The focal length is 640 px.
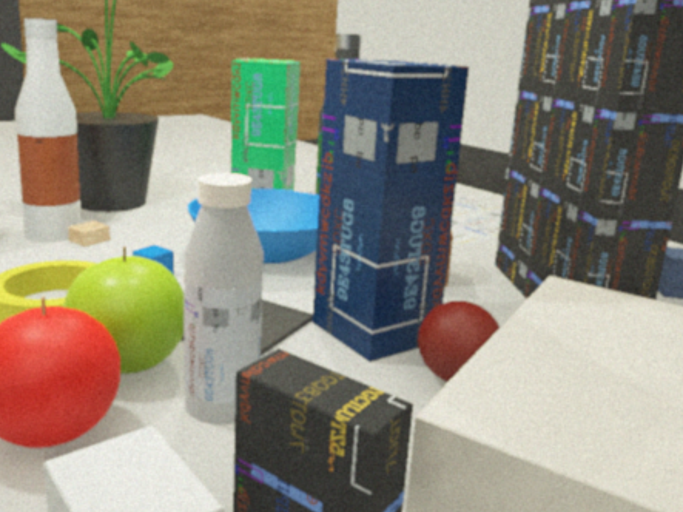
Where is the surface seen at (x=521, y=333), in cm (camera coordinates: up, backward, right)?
(-4.7, -40.3, 10.9)

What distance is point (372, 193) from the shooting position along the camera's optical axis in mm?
440

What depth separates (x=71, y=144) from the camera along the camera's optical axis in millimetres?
658

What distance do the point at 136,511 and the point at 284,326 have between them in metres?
0.276

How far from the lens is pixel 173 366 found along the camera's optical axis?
445 millimetres

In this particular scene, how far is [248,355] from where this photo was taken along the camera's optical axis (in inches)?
14.95

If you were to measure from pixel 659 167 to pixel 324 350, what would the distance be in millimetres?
274

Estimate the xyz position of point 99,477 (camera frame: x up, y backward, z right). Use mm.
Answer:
(-86, -251, -95)

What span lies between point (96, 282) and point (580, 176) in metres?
0.365

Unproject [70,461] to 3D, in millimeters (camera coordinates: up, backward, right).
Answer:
(-83, -258, -110)

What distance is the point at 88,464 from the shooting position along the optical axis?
25.7cm

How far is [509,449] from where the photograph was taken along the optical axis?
0.290 m

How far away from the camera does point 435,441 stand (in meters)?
0.306

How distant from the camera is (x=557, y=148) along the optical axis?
0.547 m

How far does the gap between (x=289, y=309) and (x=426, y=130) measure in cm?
19.4

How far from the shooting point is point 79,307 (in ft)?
1.293
